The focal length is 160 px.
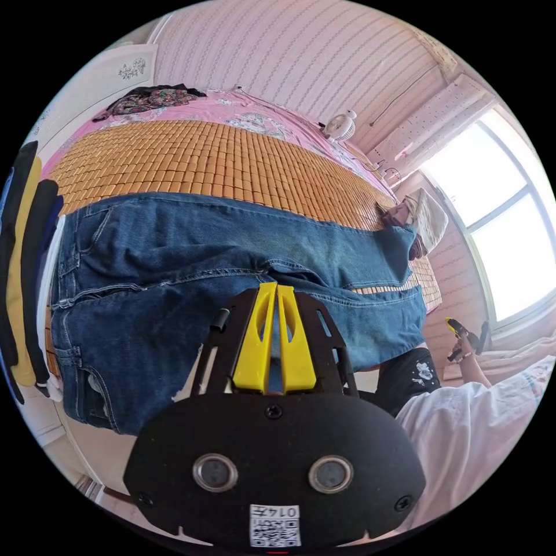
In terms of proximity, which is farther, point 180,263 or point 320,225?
point 320,225

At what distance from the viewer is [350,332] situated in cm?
32.1

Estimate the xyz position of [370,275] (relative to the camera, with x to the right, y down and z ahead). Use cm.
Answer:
(25.9, -2.0, 42.9)

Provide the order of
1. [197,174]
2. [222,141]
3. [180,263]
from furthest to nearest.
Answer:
[222,141] → [197,174] → [180,263]

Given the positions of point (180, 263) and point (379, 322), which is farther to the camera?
point (379, 322)

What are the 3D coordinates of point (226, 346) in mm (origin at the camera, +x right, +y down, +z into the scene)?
(-26, 30, 73)

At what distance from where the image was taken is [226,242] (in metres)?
0.273

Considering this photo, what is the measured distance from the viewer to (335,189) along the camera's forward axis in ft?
1.874

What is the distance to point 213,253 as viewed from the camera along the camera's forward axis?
0.729ft

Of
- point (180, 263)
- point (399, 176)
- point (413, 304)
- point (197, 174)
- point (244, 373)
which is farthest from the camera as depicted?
point (399, 176)

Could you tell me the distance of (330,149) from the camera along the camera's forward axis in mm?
813

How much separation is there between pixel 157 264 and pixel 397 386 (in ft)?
1.954

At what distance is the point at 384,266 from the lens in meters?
0.494

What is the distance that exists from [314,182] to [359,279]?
382 millimetres

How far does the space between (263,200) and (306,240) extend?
0.478 ft

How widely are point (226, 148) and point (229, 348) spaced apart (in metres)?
0.565

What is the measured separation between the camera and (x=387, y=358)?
36.0 centimetres

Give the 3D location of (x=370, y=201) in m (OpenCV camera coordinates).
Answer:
(0.473, -0.424, 0.714)

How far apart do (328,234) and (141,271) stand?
41.3 centimetres

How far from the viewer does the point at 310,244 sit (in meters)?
0.360

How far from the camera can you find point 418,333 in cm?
46.3

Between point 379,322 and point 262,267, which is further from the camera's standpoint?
point 379,322

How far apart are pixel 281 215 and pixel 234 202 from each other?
0.109m
